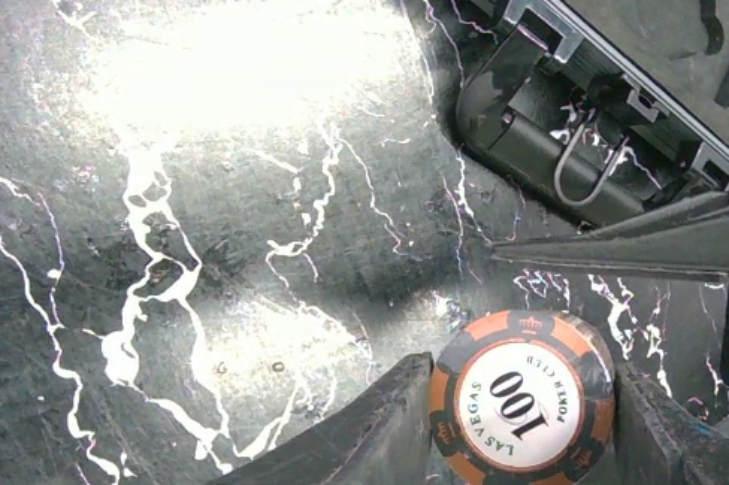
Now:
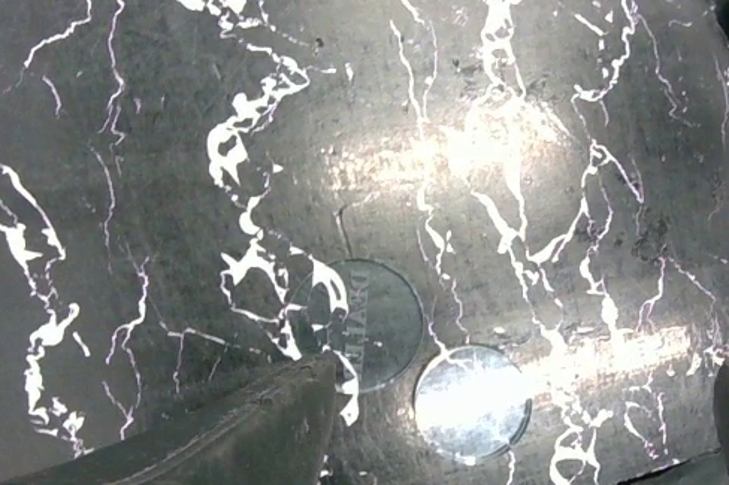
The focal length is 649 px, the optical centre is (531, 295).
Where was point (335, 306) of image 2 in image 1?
out of view
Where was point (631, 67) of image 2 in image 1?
[338, 206]
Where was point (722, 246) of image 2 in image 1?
hidden
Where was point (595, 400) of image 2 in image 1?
out of view
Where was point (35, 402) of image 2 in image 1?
out of view
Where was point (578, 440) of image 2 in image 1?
out of view
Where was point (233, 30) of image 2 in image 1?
out of view
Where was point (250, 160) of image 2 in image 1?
out of view
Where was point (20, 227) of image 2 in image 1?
out of view
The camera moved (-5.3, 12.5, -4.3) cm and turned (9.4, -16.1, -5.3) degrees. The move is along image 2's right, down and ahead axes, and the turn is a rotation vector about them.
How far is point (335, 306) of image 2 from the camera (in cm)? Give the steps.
Same point in image 1: out of view, so can't triangulate
Depth ≈ 30.3 cm
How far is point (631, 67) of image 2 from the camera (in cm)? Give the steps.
Same point in image 1: (338, 206)
Lens distortion: small
Without the rotation = (338, 206) rotated by (-9.4, 16.1, 5.3) degrees = (531, 307)
Parallax in y = 307 − 67 = 240 px
Pixels from centre = 307 − 295 = 12 px
Depth = (focal length × move down − pixels from centre × move ahead) / parallax = (649 × 12.5 − 12 × (-4.3)) / 240 = (8112.5 − (-51.6)) / 240 = 8164.1 / 240 = 34.0 cm
